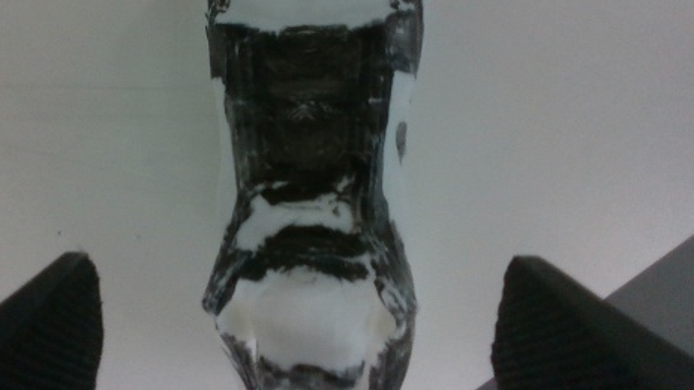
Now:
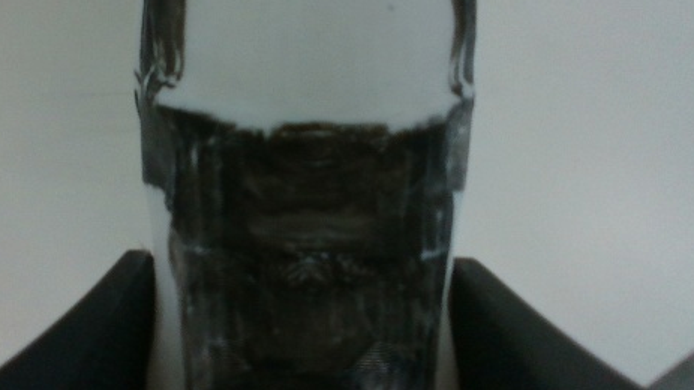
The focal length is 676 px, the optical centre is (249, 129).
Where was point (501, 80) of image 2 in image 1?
hidden
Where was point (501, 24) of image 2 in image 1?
hidden
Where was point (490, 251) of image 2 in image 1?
hidden
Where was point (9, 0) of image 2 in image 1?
out of view
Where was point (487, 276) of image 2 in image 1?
on the gripper
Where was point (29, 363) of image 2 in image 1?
on the gripper
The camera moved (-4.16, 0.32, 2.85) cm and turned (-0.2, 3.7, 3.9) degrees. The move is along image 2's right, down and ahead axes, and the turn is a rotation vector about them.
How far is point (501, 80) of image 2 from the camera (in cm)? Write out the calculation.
In image 1: hidden, so can't triangulate
Depth ≈ 16.3 cm
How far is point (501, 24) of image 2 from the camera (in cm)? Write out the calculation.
In image 1: hidden, so can't triangulate
Depth ≈ 16.0 cm
